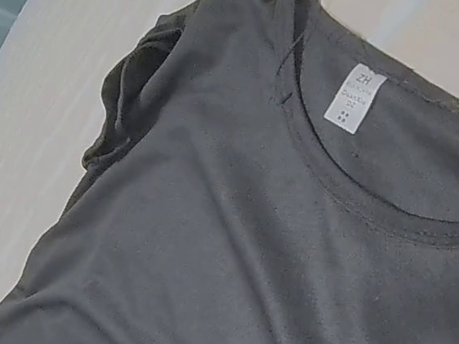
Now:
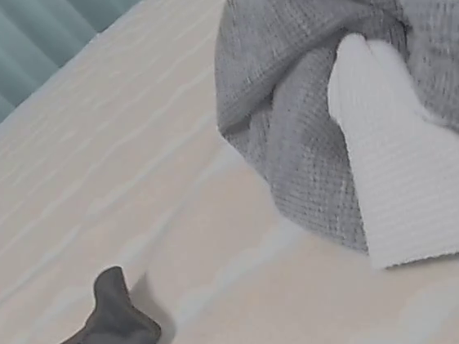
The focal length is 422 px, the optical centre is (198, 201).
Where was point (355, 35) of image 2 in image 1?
out of view
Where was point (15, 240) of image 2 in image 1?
[82, 25]
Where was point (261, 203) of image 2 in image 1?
out of view
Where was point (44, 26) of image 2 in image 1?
out of view
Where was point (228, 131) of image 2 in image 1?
out of view
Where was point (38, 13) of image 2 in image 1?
out of view
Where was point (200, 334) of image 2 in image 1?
out of view
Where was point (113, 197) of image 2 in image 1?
out of view
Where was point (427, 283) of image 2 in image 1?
out of view
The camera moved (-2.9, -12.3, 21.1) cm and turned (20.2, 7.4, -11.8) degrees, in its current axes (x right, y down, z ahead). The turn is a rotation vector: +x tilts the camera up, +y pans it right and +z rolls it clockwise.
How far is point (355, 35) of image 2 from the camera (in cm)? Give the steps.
Match in image 1: out of view, so can't triangulate
Depth by eye ≈ 16.8 cm
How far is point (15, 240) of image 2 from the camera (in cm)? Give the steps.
Match in image 1: (82, 25)
Lens distortion: too large to triangulate
Depth by eye ≈ 40.4 cm
